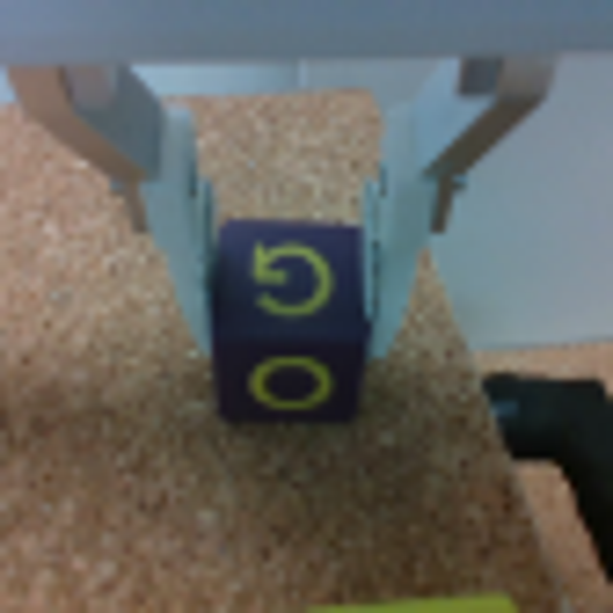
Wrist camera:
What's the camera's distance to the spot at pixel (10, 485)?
Roughly 18.1 centimeters from the viewpoint.

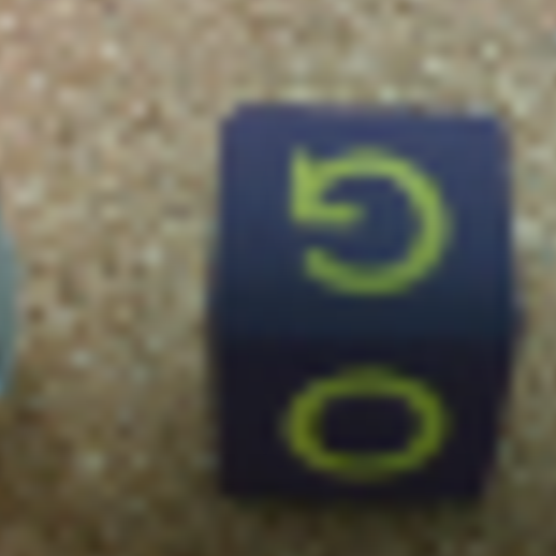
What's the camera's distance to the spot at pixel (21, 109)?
Roughly 23.5 centimeters from the viewpoint.

